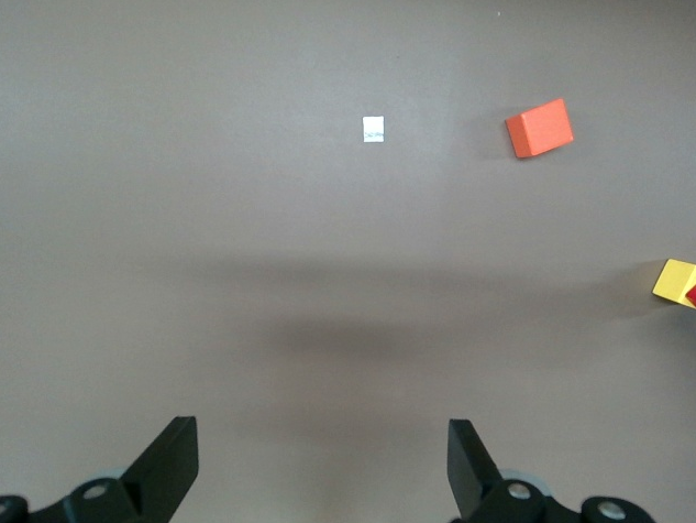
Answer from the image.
[INFO] point-to-point distance the yellow cube at pixel (x=677, y=281)–pixel (x=501, y=163): 27 centimeters.
[INFO] nearer of pixel (x=176, y=499) and pixel (x=315, y=181): Pixel (x=176, y=499).
[INFO] estimated depth of the yellow cube at pixel (x=677, y=281): 53 centimeters.
[INFO] Euclidean distance pixel (x=505, y=409) to pixel (x=176, y=499): 55 centimeters.
[INFO] 3D distance between pixel (x=445, y=127) and pixel (x=644, y=374): 44 centimeters.
